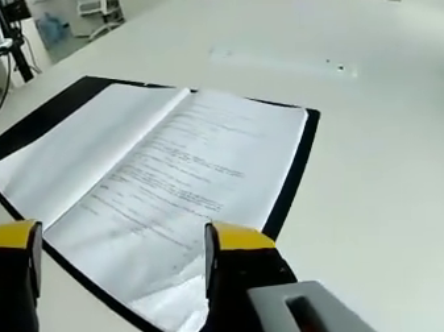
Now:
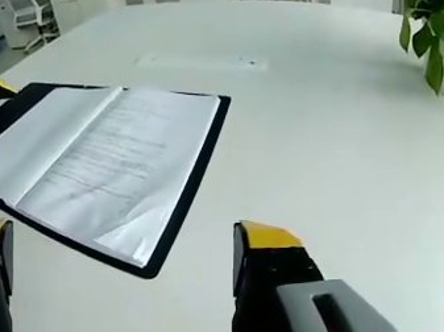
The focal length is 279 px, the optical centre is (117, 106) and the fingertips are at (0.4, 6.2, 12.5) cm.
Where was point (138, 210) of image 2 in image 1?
[194, 268]
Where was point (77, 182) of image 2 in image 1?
[122, 215]
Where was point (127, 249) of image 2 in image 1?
[171, 321]
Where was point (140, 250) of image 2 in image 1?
[187, 325]
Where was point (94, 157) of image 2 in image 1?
[147, 182]
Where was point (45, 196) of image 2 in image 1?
[80, 229]
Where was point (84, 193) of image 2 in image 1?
[131, 231]
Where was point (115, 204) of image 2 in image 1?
[167, 255]
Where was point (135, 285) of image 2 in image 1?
out of view
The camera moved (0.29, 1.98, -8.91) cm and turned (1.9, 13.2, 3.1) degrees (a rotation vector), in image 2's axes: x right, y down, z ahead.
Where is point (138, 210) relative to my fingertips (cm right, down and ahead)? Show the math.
Same point in image 1: (194, 268)
Lens distortion: too large to triangulate
Depth by eye ≈ 28.0 cm
Right of the camera ≈ 2.2 cm
Down from the camera ≈ 11.0 cm
Offset = (right, down, depth) - fingertips = (2.2, 11.0, 28.0) - (0.4, 6.2, 12.5) = (1.8, 4.8, 15.5) cm
Between the fingers? no
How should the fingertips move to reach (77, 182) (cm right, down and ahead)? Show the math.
Same point in image 1: (122, 215)
Lens distortion: small
Corrected for the turn = (122, 215) rotated by (-1.9, -13.2, -3.1) degrees = (63, 230)
Shift in y = 230 - 182 = 48 px
Pixels from centre = 230 - 106 = 124 px
Depth = (focal length * move down - pixels from centre * move ahead) / shift = (279 * 1.98 - 124 * (-8.91)) / 48 = (552.42 - (-1104.84)) / 48 = 1657.26 / 48 = 34.5 cm
Right of the camera ≈ -5.2 cm
Down from the camera ≈ 9.8 cm
Offset = (right, down, depth) - fingertips = (-5.2, 9.8, 34.5) - (0.4, 6.2, 12.5) = (-5.6, 3.6, 22.0) cm
Between the fingers? no
